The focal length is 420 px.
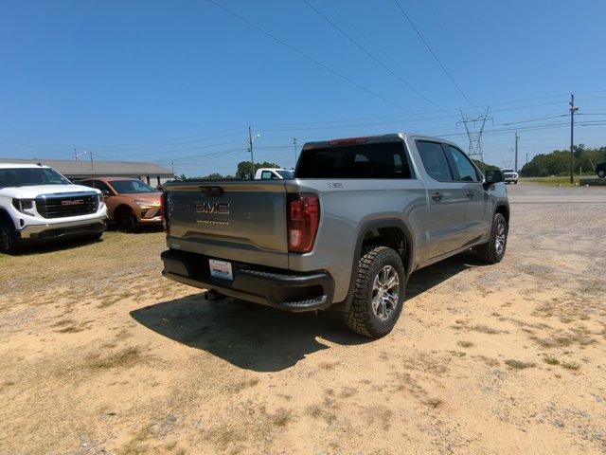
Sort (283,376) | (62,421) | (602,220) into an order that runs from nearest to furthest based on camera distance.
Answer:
1. (62,421)
2. (283,376)
3. (602,220)

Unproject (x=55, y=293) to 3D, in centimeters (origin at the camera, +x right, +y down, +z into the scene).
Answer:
(-331, 88, 567)

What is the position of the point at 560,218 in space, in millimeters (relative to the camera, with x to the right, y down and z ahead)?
(7424, -260, 12258)

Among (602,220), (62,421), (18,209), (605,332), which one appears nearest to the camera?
(62,421)

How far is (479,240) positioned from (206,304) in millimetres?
3905

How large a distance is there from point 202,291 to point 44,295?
2142 mm

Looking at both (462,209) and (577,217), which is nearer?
(462,209)

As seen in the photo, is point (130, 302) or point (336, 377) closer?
point (336, 377)

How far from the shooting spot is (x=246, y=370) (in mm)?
3326

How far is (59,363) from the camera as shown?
3.55 metres

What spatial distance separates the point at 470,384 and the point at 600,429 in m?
0.78

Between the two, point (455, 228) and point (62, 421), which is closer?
point (62, 421)

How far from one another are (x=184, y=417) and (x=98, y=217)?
7887mm

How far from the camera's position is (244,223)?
11.0 feet

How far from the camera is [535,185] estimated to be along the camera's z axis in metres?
41.2

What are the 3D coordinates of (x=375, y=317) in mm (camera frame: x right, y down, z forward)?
(629, 777, 3686)

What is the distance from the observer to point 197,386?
3100 millimetres

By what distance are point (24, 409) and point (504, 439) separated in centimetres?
309

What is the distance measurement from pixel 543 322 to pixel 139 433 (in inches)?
144

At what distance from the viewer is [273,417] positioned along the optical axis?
2709mm

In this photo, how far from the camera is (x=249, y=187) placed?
10.7ft

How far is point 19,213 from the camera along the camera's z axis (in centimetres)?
832

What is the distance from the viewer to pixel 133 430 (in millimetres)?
2611
